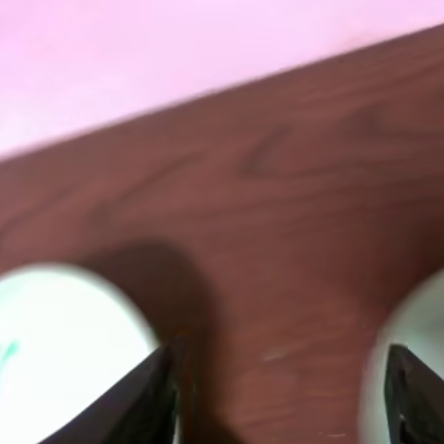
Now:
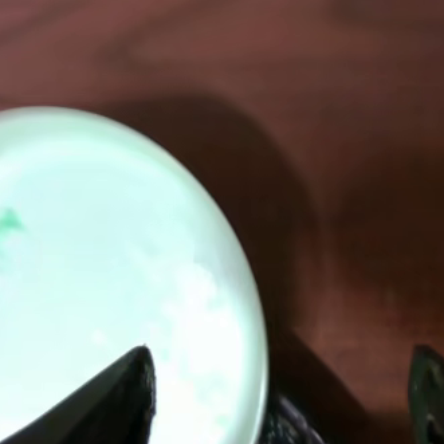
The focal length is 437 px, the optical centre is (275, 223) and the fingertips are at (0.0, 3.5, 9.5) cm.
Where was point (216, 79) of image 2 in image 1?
[163, 229]
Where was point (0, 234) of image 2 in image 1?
[4, 361]
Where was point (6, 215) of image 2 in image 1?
[9, 347]
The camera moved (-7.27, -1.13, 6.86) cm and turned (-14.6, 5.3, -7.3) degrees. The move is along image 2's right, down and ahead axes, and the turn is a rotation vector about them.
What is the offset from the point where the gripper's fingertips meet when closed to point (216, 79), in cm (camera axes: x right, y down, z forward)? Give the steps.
Same point in image 1: (163, 229)
Lens distortion: small
Without the rotation = (163, 229) rotated by (14.6, -5.3, 7.3) degrees = (121, 96)
Disparity in x = 121 - 216 = -95 px
Pixels from centre = 121 - 275 = -154 px
Depth = (focal length * move right - pixels from centre * move ahead) / disparity = (437 * (-7.27) - (-154) * 6.86) / (-95) = (-3176.99 - (-1056.44)) / (-95) = -2120.55 / (-95) = 22.3 cm
Right of the camera = (x - centre x) * depth / focal length = (216 - 275) * 22.3 / 437 = -3.0 cm
Down from the camera = (y - centre y) * depth / focal length = (79 - 223) * 22.3 / 437 = -7.3 cm
From the fingertips = (right, down, depth) - fingertips = (-3.0, -7.3, 22.3) - (0.0, 3.5, 9.5) = (-3.0, -10.8, 12.8) cm
Would the fingertips close on that exact spot? no
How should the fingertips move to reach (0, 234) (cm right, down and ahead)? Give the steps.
Same point in image 1: (4, 361)
Lens distortion: small
Without the rotation = (4, 361) rotated by (14.6, -5.3, 7.3) degrees = (-53, 212)
Disparity in x = -53 - 0 = -53 px
Pixels from centre = -53 - 275 = -328 px
Depth = (focal length * move right - pixels from centre * move ahead) / disparity = (437 * (-7.27) - (-328) * 6.86) / (-53) = (-3176.99 - (-2250.08)) / (-53) = -926.91 / (-53) = 17.5 cm
Right of the camera = (x - centre x) * depth / focal length = (0 - 275) * 17.5 / 437 = -11.0 cm
Down from the camera = (y - centre y) * depth / focal length = (234 - 223) * 17.5 / 437 = 0.4 cm
From the fingertips = (right, down, depth) - fingertips = (-11.0, 0.4, 17.5) - (0.0, 3.5, 9.5) = (-11.0, -3.1, 8.0) cm
Would the fingertips close on that exact spot? no
